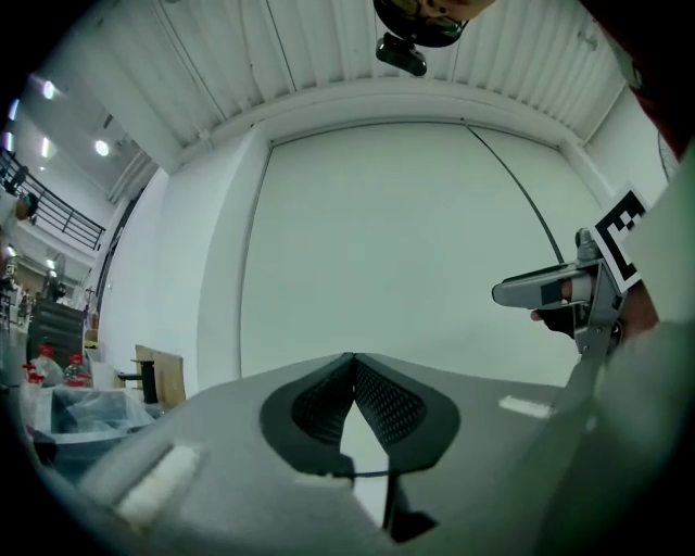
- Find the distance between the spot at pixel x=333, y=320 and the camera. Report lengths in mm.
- Roughly 597 mm.
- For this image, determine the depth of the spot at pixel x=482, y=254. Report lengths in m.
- Roughly 0.595 m.
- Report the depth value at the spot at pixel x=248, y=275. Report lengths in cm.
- Roughly 71.4 cm.
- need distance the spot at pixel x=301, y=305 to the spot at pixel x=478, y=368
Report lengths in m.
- Roughly 0.734 m.
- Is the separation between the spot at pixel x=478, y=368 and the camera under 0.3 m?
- No.
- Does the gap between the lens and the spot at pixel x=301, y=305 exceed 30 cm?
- Yes.
